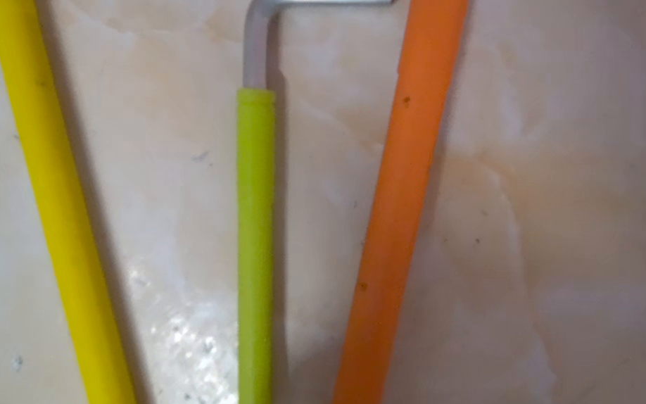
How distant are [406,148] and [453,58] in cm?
2.0

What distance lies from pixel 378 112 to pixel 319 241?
2.9 centimetres

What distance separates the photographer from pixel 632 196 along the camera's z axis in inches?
3.81

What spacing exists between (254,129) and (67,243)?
0.048 metres

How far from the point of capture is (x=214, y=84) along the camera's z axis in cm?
10.7

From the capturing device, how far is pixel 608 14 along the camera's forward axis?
0.096 m

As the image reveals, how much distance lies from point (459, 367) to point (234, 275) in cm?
5.3

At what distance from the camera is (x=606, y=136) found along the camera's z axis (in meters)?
0.097

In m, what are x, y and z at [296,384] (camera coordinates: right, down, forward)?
(-0.006, 0.038, 0.108)

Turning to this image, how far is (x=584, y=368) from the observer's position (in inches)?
3.92

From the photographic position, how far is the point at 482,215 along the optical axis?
0.101 metres

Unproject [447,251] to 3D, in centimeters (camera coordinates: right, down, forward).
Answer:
(2.7, 1.0, 10.2)

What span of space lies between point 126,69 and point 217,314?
56mm

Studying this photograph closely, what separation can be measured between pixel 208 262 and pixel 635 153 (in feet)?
0.313

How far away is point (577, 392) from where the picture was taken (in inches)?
3.93

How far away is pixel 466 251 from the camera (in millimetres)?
102

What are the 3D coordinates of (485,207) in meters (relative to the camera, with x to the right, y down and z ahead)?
(0.035, 0.001, 0.101)

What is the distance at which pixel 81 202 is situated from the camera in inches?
4.30
